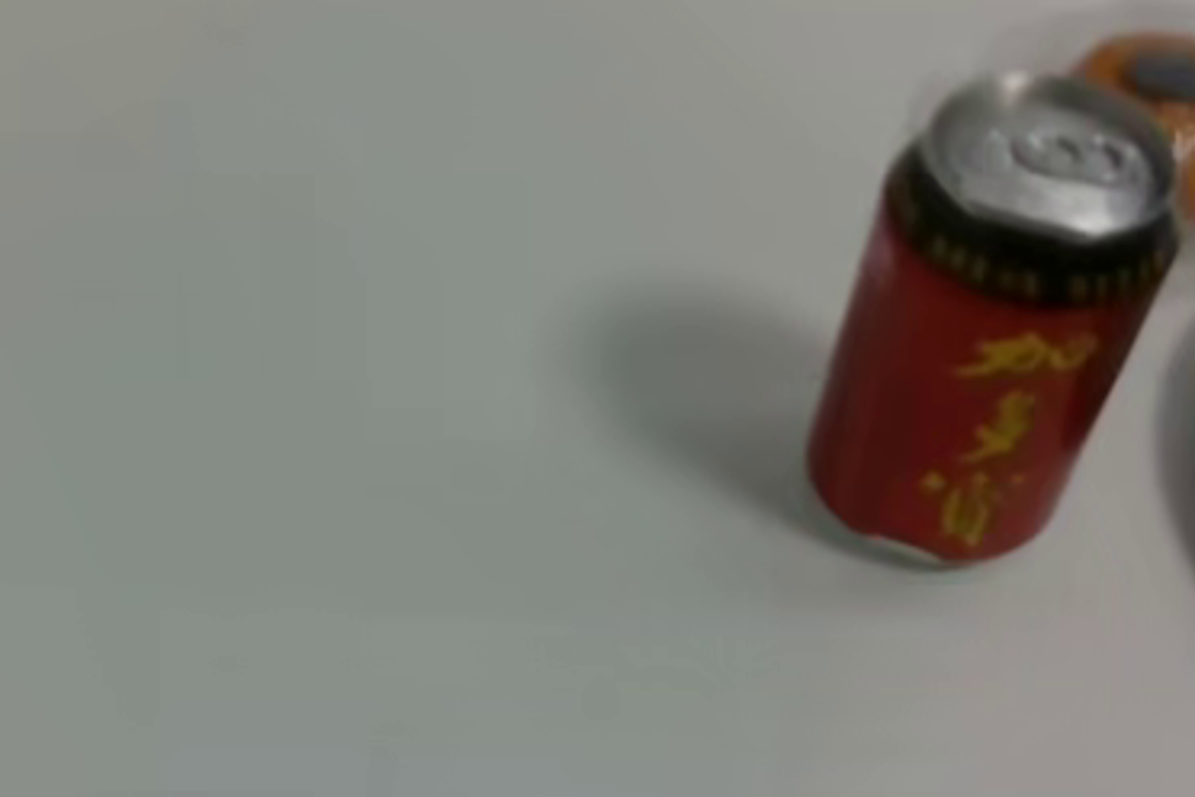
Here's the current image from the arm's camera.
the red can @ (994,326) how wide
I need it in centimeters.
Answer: 6.2 cm
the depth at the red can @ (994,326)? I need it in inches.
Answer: 16.8 in
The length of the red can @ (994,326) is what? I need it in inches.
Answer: 4.7 in
